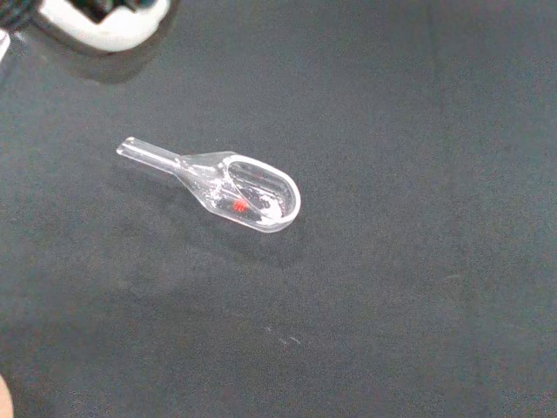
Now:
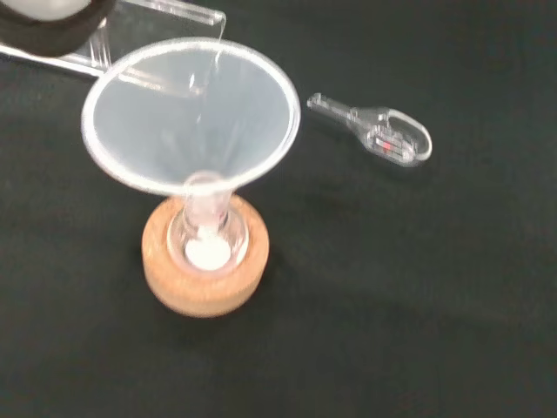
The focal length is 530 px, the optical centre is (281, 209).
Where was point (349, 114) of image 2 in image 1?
[175, 164]
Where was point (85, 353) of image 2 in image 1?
out of view
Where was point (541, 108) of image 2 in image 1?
[461, 129]
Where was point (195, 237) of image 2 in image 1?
out of view
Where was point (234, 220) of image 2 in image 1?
out of view
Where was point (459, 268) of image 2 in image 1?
[345, 390]
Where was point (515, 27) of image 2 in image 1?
[424, 26]
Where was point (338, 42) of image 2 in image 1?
[180, 61]
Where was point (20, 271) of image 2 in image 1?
out of view
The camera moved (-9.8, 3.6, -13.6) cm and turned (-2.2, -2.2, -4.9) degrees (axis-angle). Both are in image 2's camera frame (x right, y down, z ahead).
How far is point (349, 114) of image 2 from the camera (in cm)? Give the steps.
Match in image 1: (175, 164)
Lens distortion: small
Without the rotation = (175, 164) rotated by (2.2, 2.2, 4.9) degrees = (201, 136)
Disparity in x = 201 - 349 = -148 px
Pixels from centre = 201 - 281 = -80 px
Depth = (focal length · move right - pixels from centre · move ahead) / disparity = (530 · (-9.8) - (-80) · (-13.6)) / (-148) = (-5194 - 1088) / (-148) = -6282 / (-148) = 42.4 cm
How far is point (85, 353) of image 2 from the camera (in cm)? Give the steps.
Match in image 1: out of view, so can't triangulate
Estimated depth ≈ 31.5 cm
